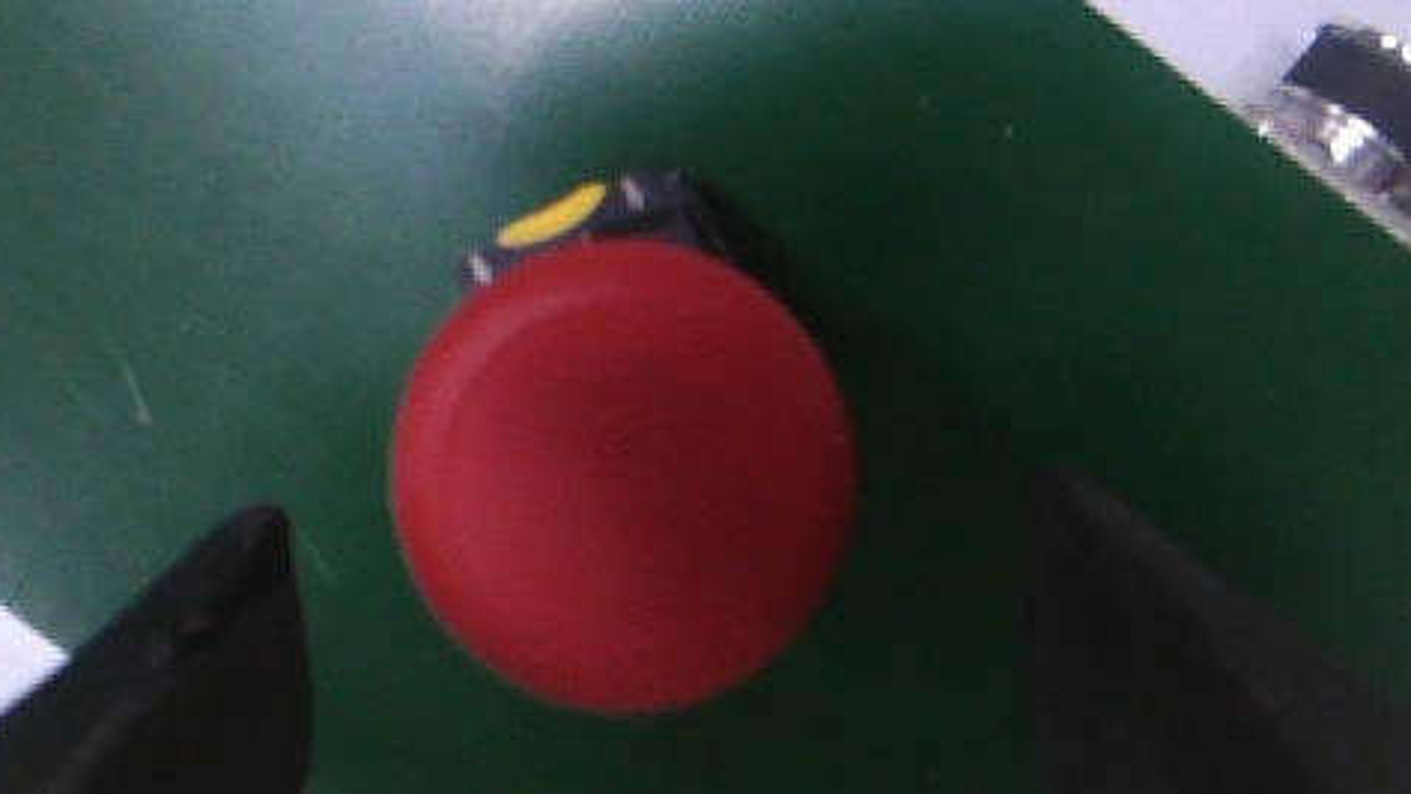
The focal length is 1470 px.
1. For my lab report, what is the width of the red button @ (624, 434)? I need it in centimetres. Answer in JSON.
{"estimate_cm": 4.4}
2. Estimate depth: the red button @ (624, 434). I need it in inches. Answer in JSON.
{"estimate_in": 5.4}
